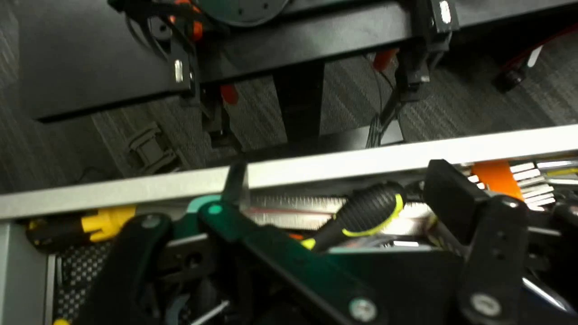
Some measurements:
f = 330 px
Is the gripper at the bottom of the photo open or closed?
The gripper is open, with its two black fingers spread apart.

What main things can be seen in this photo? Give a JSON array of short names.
["black robot gripper", "open drawer with a pale rim", "black-and-yellow tool handle", "yellow-and-black tool", "orange object", "black table or bench surface", "dark grey floor"]

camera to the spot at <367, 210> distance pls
28.6 centimetres

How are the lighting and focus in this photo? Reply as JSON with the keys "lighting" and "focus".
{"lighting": "dim and uneven, with dark shadows", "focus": "slightly soft"}

